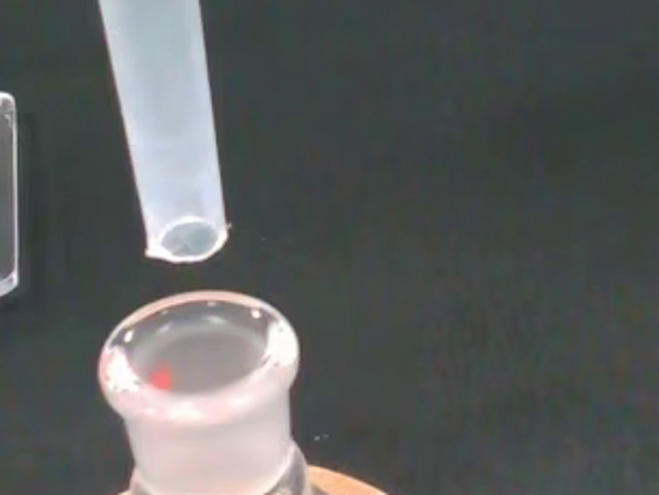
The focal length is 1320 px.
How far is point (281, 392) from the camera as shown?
180 millimetres

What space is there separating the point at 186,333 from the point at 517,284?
164 millimetres

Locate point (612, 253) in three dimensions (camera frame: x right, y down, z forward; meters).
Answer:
(0.072, 0.002, 0.342)

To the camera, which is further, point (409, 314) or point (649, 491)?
point (409, 314)

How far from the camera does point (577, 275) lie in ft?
1.097

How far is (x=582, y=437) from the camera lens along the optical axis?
0.950 ft

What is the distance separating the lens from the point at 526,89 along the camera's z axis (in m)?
0.407

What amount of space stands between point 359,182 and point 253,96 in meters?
0.057

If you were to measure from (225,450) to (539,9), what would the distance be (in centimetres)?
30.2

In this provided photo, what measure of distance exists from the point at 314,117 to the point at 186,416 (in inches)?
9.11

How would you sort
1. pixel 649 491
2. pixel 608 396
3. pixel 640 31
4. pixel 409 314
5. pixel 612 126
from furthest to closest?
pixel 640 31 → pixel 612 126 → pixel 409 314 → pixel 608 396 → pixel 649 491

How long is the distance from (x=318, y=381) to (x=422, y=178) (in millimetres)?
87

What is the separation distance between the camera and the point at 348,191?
366 mm

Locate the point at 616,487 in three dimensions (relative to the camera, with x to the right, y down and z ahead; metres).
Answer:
(0.060, 0.050, 0.278)

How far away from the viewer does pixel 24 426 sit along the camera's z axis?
0.294m

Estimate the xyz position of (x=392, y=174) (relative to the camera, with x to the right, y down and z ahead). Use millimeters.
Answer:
(18, -21, 372)

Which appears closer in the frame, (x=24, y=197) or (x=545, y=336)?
(x=545, y=336)

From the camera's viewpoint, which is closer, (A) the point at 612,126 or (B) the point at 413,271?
(B) the point at 413,271

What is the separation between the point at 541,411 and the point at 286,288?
0.240ft

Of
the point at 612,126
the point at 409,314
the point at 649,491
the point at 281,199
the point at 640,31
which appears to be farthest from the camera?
the point at 640,31

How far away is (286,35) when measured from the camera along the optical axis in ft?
1.435

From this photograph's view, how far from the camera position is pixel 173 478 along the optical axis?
0.182m

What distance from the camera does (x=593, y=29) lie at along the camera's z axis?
43.7 cm
